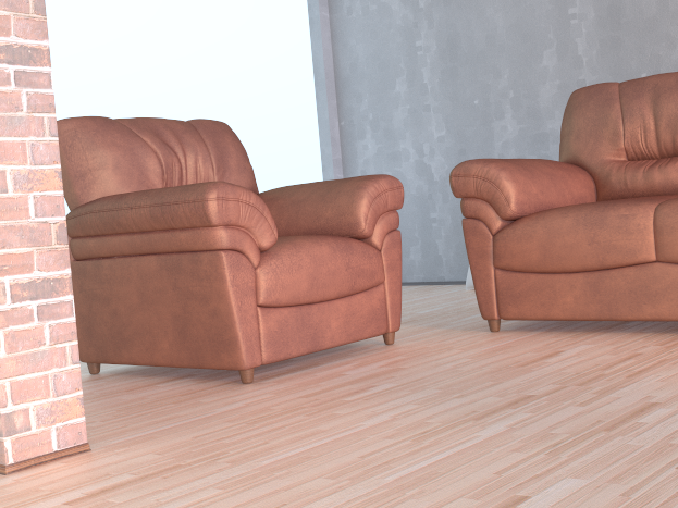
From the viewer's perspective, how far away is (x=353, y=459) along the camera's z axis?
1.97 m

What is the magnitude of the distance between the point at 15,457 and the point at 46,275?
0.40 meters

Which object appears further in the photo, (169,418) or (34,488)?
(169,418)

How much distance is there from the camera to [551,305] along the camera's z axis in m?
3.39

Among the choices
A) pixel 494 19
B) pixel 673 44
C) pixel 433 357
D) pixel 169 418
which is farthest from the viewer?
pixel 494 19

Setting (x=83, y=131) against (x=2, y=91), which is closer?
(x=2, y=91)

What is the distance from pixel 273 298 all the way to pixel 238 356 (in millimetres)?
210

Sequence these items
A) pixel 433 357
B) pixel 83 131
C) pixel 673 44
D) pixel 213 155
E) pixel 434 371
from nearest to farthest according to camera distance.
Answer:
pixel 434 371 → pixel 433 357 → pixel 83 131 → pixel 213 155 → pixel 673 44

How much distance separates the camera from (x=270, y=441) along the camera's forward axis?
87.0 inches

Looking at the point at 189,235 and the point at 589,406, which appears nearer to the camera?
the point at 589,406

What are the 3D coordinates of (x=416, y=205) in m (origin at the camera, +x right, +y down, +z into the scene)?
(0.48, -0.30, 5.94)

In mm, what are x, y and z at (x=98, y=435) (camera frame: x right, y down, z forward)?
(-592, 449, 2466)

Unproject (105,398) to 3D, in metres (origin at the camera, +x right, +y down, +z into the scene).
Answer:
(-0.70, 0.44, 3.00)

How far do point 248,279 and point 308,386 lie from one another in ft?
1.26

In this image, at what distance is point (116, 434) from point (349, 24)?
422 centimetres

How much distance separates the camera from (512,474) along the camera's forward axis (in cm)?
174

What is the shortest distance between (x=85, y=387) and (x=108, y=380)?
0.12 m

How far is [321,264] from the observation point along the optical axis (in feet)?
10.5

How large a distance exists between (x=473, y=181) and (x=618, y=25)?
1929 mm

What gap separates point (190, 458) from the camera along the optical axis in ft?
6.98

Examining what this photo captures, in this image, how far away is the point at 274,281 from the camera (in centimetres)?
303

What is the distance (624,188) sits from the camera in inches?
149

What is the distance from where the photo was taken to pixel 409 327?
3960mm
